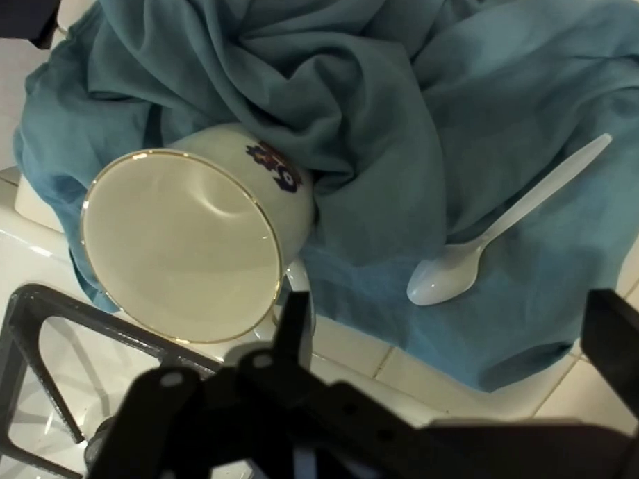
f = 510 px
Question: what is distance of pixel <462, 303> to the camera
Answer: 29.4 centimetres

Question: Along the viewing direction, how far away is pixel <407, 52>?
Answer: 24.5 centimetres

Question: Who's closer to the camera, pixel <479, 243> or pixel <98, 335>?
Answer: Pixel <479, 243>

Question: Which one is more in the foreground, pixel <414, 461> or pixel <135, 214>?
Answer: Pixel <414, 461>

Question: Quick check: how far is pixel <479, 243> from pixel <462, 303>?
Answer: 3.8 centimetres

